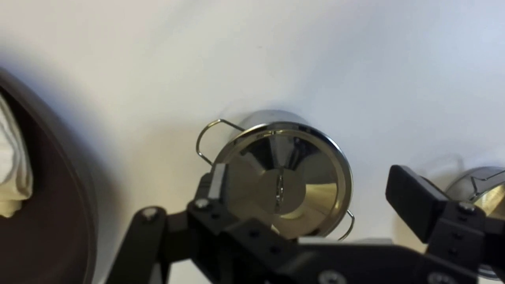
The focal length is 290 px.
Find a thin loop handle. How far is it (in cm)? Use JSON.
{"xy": [219, 120], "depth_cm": 25.3}
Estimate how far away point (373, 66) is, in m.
0.238
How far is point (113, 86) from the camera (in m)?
0.247
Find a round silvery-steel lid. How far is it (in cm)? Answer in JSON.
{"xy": [290, 190], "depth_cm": 19.4}
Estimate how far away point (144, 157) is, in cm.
26.6
